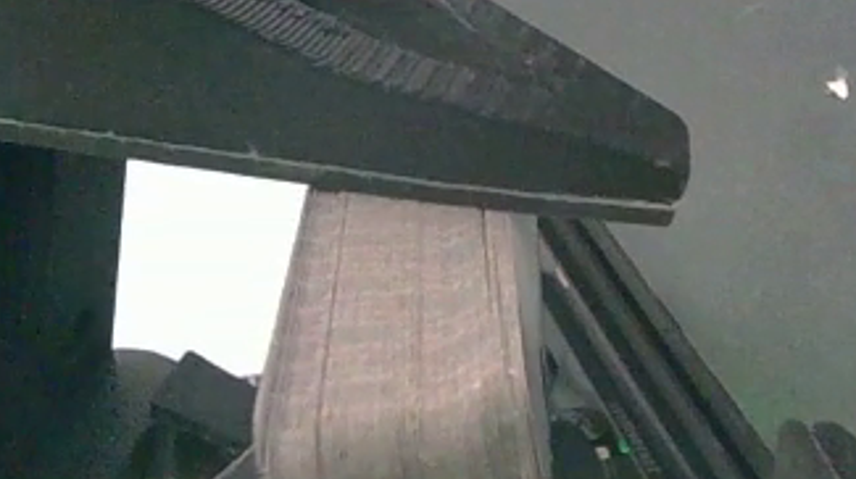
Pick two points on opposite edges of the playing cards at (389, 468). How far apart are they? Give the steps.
Real span ~ 2.0 cm
Edge pixels: (259, 468), (549, 468)
Span in the image = 549 - 259 = 290 px
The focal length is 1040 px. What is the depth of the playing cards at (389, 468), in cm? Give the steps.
Depth = focal length * real span / span in the image = 1040 * 2.0 / 290 = 7.2 cm
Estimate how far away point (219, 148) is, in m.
0.085
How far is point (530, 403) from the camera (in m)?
0.073
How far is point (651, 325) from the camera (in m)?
0.377
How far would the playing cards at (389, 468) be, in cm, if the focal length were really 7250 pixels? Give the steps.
Depth = focal length * real span / span in the image = 7250 * 2.0 / 290 = 50.0 cm
